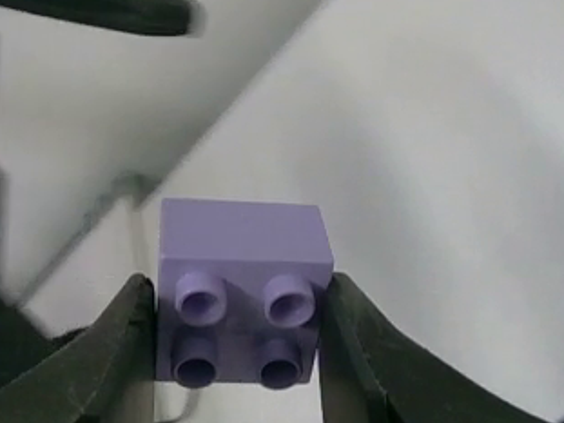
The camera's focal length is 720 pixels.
Camera-to-lilac lego range?
(A) 2.8 cm (B) 13.3 cm (C) 6.2 cm (D) 1.3 cm
B
Can I get the width of the lilac lego?
(A) 5.5 cm (B) 3.0 cm (C) 10.2 cm (D) 1.6 cm
B
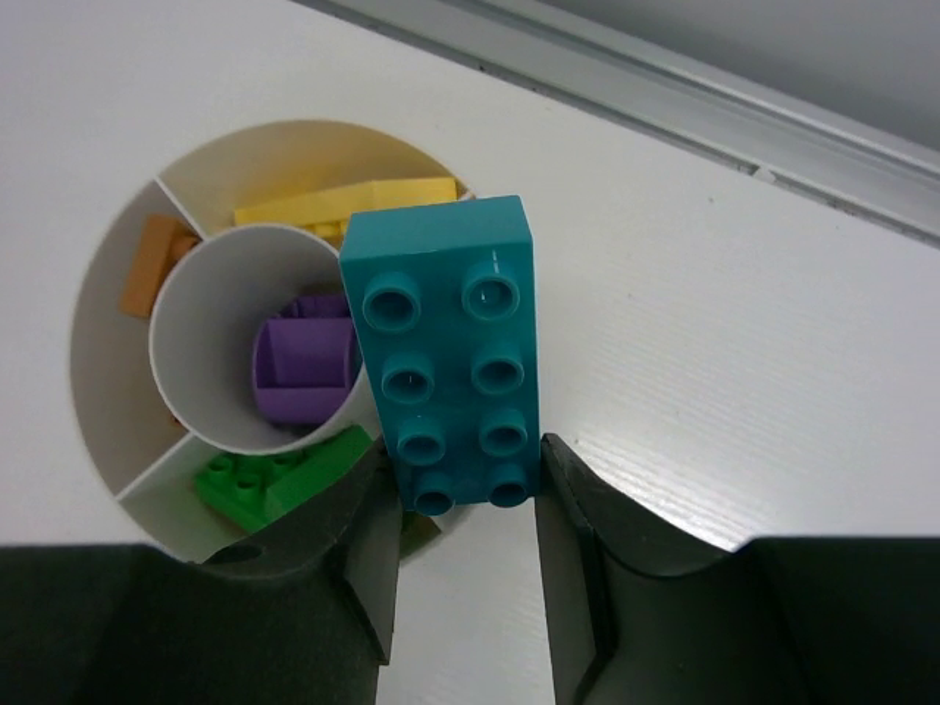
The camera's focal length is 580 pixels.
Camera-to-teal brick range?
(A) 10.4 cm (B) 5.7 cm
A
Can I get the width of the teal brick?
(A) 1.5 cm (B) 3.1 cm (C) 6.7 cm (D) 14.4 cm
B
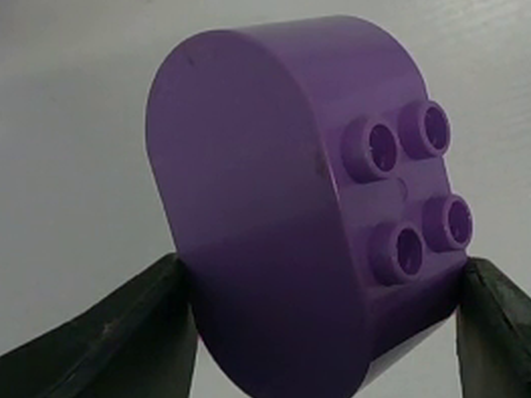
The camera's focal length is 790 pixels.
Camera-to-rounded purple brick range?
(A) 1.6 cm (B) 12.1 cm (C) 3.1 cm (D) 6.1 cm
B
Can I get the width of the rounded purple brick?
(A) 4.8 cm (B) 2.6 cm
A
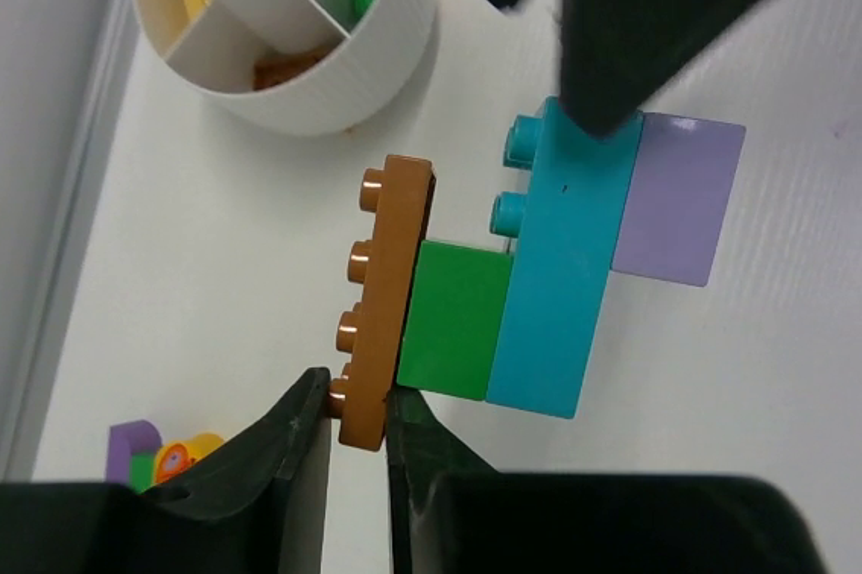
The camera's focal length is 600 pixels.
Camera-to-white divided dish range?
(A) 15.8 cm (B) 28.9 cm
B
Can I get the width of the purple brick at <677, 199>? Measure in cm.
1.9 cm
